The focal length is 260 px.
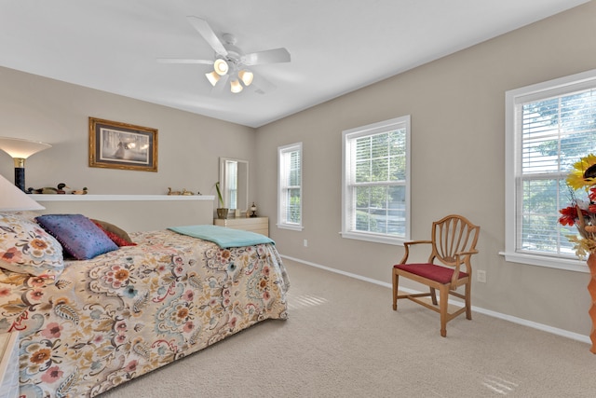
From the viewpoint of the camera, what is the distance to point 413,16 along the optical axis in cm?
221

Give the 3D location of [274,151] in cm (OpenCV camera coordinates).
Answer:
(-47, -95, 514)

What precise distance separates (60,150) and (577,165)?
17.7 ft

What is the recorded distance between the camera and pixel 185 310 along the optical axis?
5.93 ft

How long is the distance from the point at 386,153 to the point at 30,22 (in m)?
3.84

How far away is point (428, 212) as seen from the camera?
297 centimetres

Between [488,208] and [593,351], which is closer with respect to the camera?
[593,351]

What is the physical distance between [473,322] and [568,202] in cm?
129

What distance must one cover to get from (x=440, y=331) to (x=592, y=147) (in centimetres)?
189

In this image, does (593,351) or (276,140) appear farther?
(276,140)

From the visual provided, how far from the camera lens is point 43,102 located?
330 centimetres

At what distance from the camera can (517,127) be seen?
2381 mm

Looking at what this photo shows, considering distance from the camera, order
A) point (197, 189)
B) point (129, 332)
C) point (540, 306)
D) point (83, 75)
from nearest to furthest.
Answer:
point (129, 332) < point (540, 306) < point (83, 75) < point (197, 189)

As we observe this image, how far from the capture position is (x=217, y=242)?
210 centimetres

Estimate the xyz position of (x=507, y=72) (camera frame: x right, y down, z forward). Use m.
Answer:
(1.97, -1.19, 2.42)

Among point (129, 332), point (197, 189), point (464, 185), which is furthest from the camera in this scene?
point (197, 189)

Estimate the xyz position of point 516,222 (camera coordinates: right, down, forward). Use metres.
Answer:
(2.01, 0.21, 2.37)

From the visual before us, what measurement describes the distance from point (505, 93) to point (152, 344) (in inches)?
140

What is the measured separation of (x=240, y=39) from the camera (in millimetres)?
2516

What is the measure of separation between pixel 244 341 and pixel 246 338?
0.04 m

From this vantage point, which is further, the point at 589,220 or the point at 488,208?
the point at 488,208

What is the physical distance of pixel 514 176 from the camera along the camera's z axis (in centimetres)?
237

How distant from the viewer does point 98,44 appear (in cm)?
261
